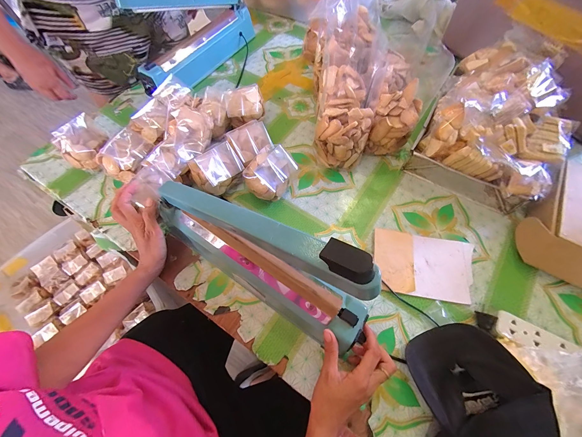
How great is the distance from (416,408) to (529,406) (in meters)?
0.13

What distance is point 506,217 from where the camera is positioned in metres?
0.51

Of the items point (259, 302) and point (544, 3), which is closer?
point (259, 302)

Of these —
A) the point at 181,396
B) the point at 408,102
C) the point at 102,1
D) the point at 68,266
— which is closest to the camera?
the point at 181,396

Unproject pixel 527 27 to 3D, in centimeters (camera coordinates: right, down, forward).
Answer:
(54.3, -43.8, 56.8)

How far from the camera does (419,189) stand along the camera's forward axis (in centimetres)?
54.3

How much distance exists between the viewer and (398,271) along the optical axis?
1.486ft

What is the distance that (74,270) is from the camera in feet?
3.22

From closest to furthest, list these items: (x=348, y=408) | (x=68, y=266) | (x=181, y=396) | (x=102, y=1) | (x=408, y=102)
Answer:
(x=348, y=408) → (x=181, y=396) → (x=408, y=102) → (x=102, y=1) → (x=68, y=266)

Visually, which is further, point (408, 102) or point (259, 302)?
point (408, 102)

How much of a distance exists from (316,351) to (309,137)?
479mm

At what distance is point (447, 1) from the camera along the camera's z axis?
76.5 centimetres

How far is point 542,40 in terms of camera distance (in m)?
0.56

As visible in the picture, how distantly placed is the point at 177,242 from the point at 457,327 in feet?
1.68

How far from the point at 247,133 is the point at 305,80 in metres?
0.34

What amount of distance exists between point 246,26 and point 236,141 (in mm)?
495

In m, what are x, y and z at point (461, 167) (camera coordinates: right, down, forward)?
(0.329, -0.098, 0.477)

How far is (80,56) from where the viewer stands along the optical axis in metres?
0.66

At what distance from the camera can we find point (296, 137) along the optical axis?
0.63m

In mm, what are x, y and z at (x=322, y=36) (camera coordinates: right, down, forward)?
(71, -412, 561)

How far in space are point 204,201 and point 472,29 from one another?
0.85 metres

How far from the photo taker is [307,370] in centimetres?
37.8

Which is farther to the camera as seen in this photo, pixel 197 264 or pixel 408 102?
pixel 408 102
